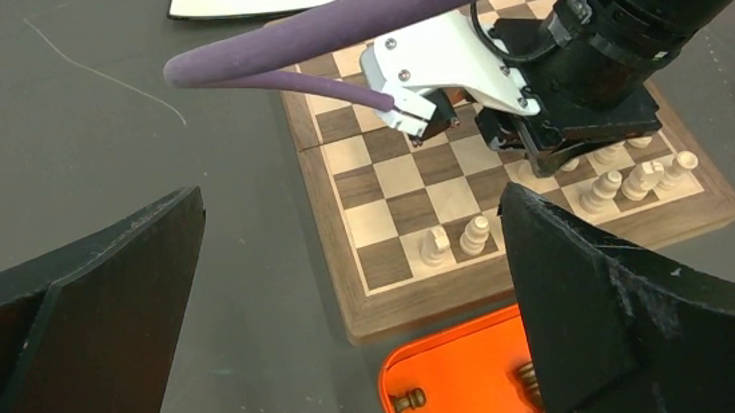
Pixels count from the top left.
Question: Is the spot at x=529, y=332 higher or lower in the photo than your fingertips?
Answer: Lower.

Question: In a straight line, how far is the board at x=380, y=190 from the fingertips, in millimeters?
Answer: Approximately 232 millimetres.

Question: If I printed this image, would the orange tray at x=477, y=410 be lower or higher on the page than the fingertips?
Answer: Lower.

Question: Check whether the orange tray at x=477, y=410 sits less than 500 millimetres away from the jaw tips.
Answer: Yes.

